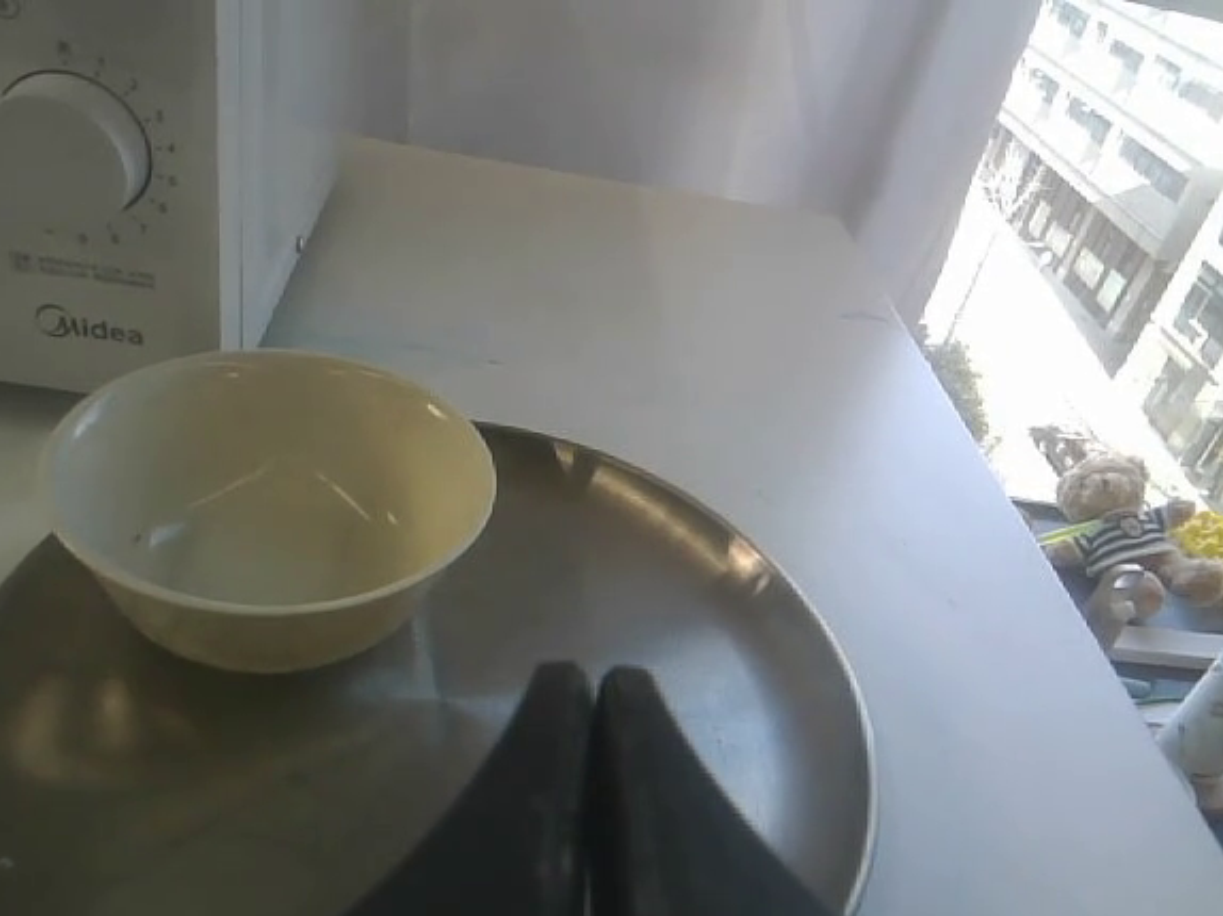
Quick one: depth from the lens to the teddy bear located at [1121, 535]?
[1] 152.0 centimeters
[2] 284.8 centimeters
1
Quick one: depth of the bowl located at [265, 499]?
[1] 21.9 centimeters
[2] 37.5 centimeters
2
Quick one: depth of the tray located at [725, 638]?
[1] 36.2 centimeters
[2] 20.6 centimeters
1
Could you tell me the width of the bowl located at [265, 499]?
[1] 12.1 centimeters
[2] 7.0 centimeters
1
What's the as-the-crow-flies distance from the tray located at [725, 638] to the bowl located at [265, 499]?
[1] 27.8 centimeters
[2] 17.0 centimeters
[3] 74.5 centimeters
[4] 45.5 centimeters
2
